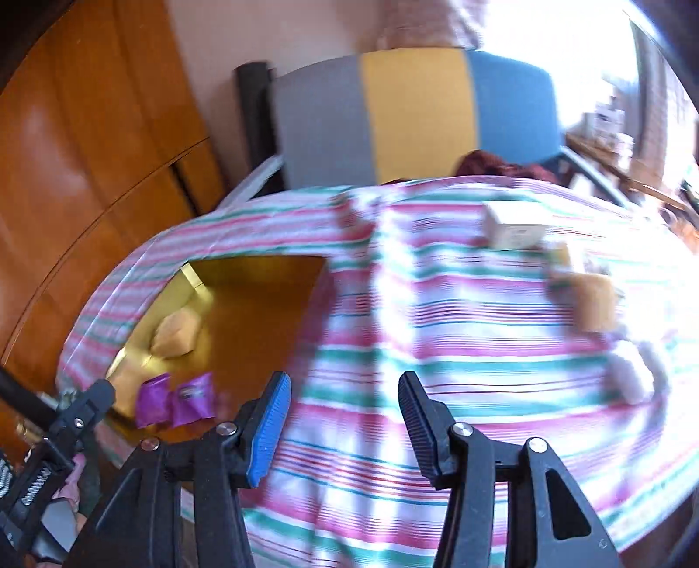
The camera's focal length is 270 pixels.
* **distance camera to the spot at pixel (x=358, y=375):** 24.8 cm
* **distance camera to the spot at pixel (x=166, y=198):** 92.2 cm
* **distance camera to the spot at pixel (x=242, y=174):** 128.4 cm
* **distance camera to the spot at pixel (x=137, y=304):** 44.1 cm
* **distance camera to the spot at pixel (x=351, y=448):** 20.1 cm
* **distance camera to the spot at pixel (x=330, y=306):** 29.7 cm
